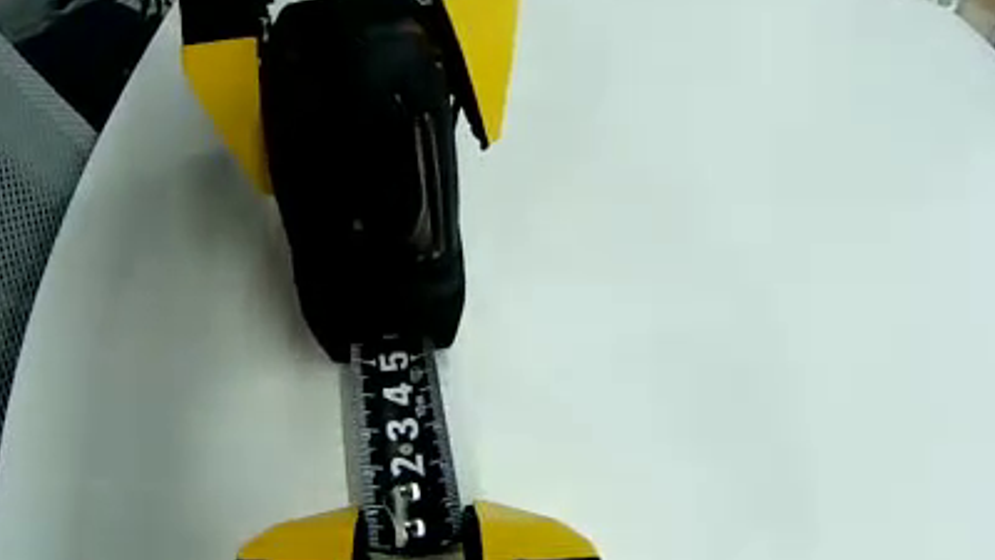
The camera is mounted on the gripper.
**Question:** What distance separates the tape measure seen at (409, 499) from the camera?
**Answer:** The tape measure seen at (409, 499) sits about 4.5 in away.

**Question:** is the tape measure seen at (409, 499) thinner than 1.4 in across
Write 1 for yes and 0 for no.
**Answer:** 1

